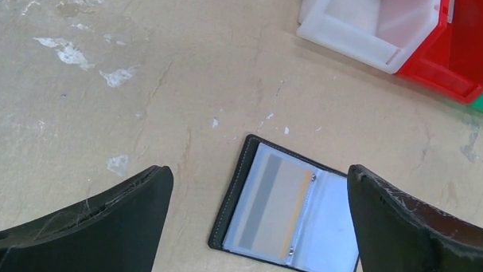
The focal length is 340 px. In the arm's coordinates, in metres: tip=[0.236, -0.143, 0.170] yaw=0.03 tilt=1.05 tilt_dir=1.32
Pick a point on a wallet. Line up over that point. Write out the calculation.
Wallet: at (283, 223)
Going straight down, the gripper lands at: (184, 170)
Offset right in the image ~ 0.091 m
Offset up in the image ~ -0.048 m
Image right, in the arm's axes = (cos(yaw), sin(yaw)) = (cos(0.03), sin(0.03)) = (1.000, 0.030)
Image up, in the arm's axes = (-sin(yaw), cos(yaw)) = (-0.030, 1.000)
Move = offset right * image right + offset up * image up = 0.091 * (1.000, 0.030) + (-0.048) * (-0.030, 1.000) = (0.092, -0.045) m
New position = tip + move = (0.236, -0.143) + (0.092, -0.045) = (0.328, -0.188) m
Distance to move = sqrt(0.092**2 + (-0.045)**2) = 0.102 m
Already lined up (within 0.02 m)? 0.102 >= 0.02, so no
